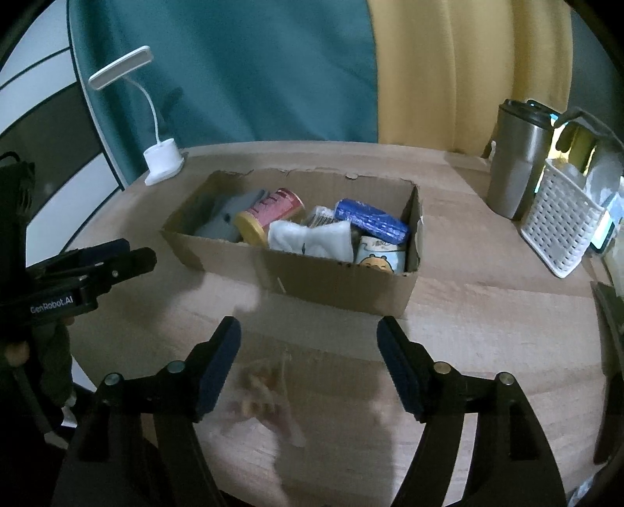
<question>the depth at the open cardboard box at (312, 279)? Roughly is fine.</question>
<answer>Approx. 19 cm</answer>
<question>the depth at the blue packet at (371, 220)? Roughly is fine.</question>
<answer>Approx. 21 cm</answer>
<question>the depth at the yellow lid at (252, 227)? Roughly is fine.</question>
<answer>Approx. 23 cm</answer>
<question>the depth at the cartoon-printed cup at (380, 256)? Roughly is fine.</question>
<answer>Approx. 21 cm</answer>
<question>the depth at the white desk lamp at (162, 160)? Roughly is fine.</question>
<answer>Approx. 47 cm</answer>
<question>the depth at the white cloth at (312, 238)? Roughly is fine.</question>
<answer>Approx. 20 cm</answer>
